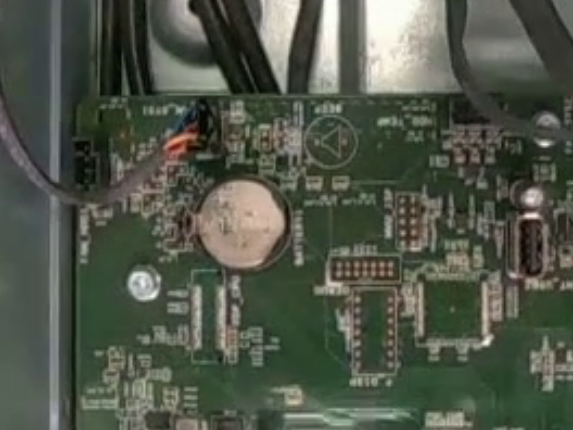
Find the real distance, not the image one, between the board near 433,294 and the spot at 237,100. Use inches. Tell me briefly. A string stretched from the board near 433,294 to the spot at 237,100 would measure 2.6in.
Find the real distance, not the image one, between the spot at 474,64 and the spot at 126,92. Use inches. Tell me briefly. A string stretched from the spot at 474,64 to the spot at 126,92 would measure 3.5in.
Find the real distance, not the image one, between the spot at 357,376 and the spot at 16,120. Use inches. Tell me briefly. A string stretched from the spot at 357,376 to the spot at 16,120 would measure 3.7in.
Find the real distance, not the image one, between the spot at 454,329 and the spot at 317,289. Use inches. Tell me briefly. A string stretched from the spot at 454,329 to the spot at 317,289 would measure 1.3in.
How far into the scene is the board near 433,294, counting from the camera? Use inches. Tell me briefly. Relative to the camera, the board near 433,294 sits at a depth of 7.9in.
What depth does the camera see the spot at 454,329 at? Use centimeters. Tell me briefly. From the lens, the spot at 454,329 is about 20.1cm away.
